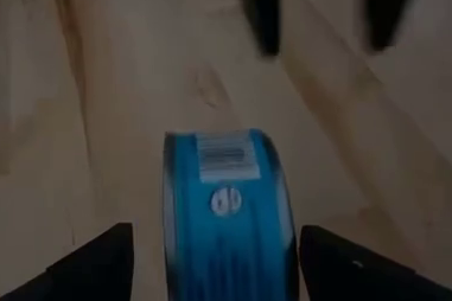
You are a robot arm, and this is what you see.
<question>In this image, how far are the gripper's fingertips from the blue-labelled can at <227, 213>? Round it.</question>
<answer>Measured at the fingertips, my distance to the blue-labelled can at <227, 213> is 2 cm.</answer>
